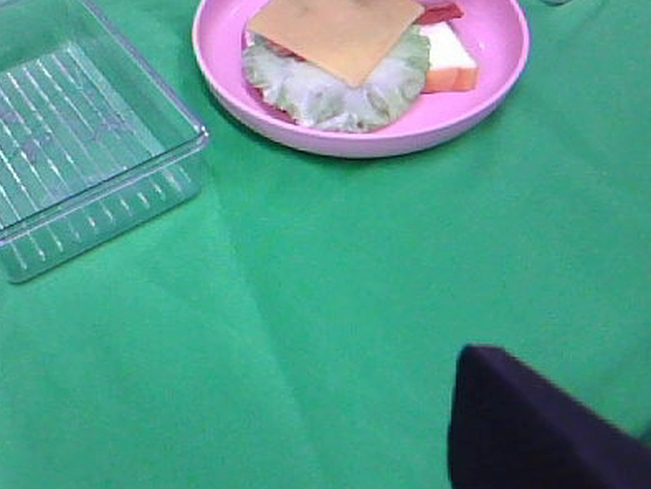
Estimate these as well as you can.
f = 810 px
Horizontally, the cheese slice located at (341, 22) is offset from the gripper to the right.
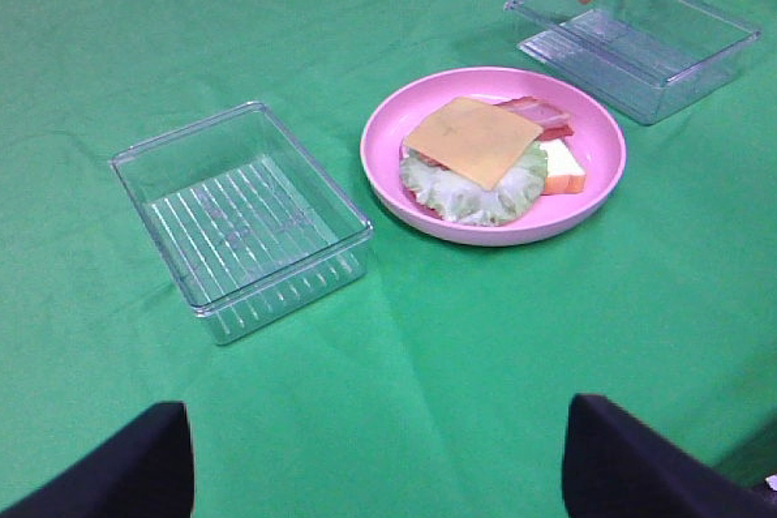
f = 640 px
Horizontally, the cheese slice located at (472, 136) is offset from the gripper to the right.
